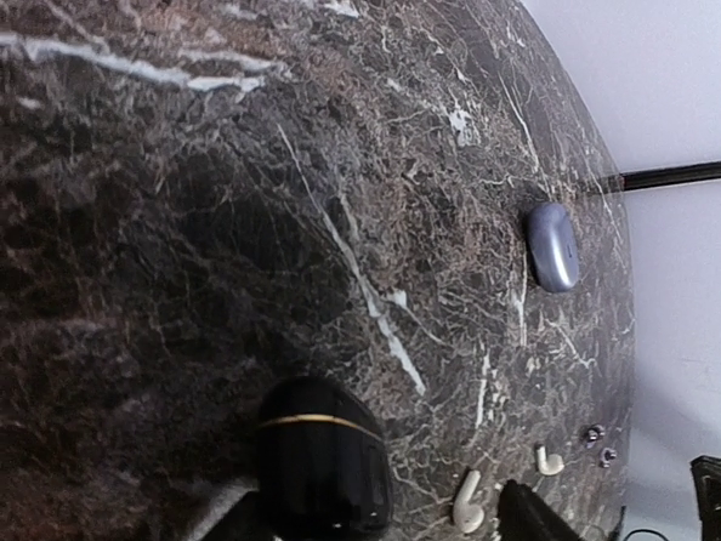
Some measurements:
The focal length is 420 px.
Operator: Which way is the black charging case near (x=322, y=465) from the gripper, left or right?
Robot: Left.
